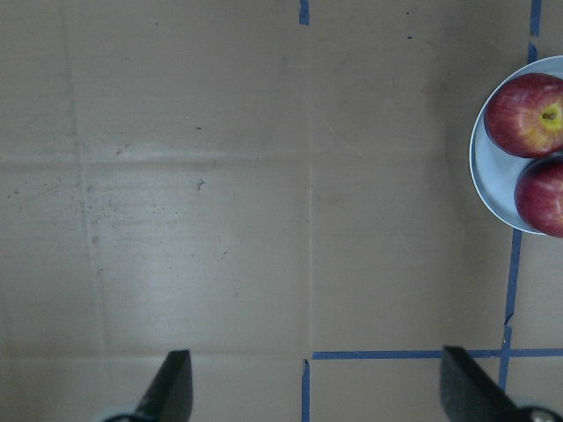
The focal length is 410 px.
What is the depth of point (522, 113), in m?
0.366
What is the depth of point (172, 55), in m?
0.424
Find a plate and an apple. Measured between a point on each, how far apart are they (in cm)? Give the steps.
Plate: pixel (495, 169), depth ~ 43.7 cm
Apple: pixel (524, 110), depth ~ 36.5 cm
Gap in the image plane ~ 4.7 cm
Depth gap = 43.7 - 36.5 = 7.2 cm
Distance = sqrt(gap in the image plane**2 + depth gap**2) = sqrt(4.7**2 + 7.2**2) = 8.6 cm
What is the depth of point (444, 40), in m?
0.419
